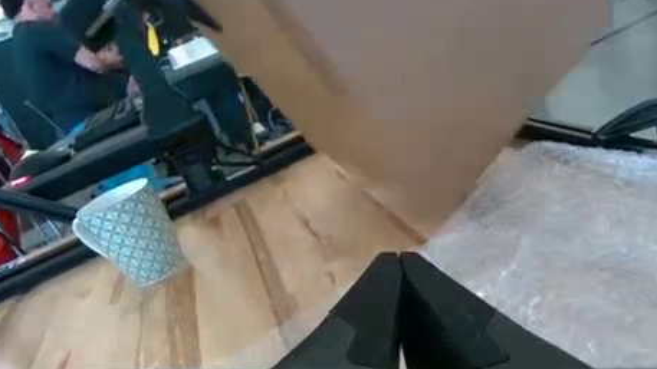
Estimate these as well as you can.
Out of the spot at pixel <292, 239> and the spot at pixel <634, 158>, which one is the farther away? spot at pixel <292, 239>
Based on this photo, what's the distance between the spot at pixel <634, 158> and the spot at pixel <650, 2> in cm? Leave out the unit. 345.9
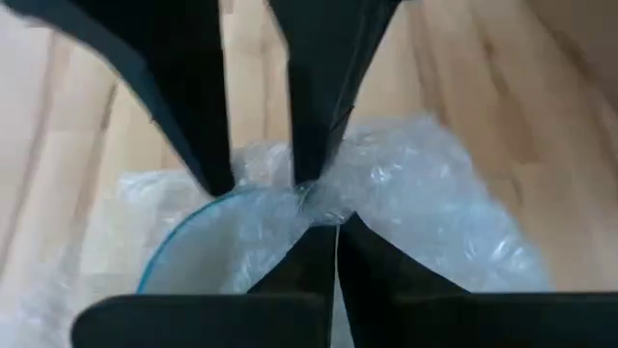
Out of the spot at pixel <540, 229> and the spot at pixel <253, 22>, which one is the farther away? spot at pixel <253, 22>
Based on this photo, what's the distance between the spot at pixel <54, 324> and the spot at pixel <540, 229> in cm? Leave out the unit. 29.9
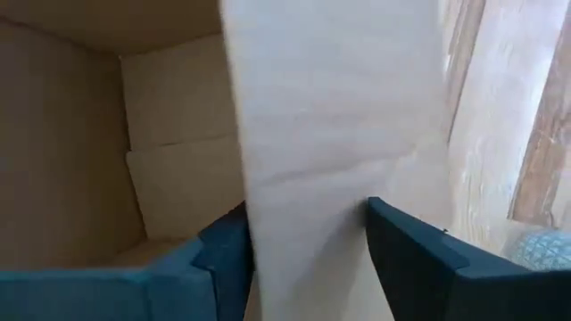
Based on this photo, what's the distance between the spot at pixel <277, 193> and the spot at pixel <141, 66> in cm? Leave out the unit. 21.0
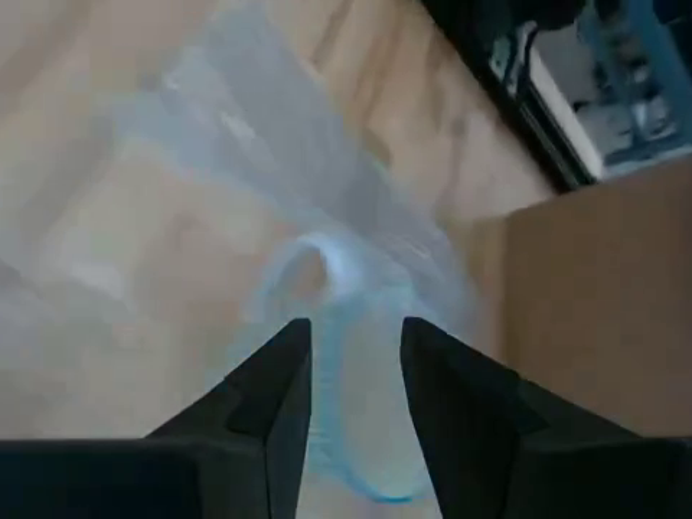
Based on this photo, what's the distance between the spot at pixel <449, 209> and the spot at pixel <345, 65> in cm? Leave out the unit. 16.3
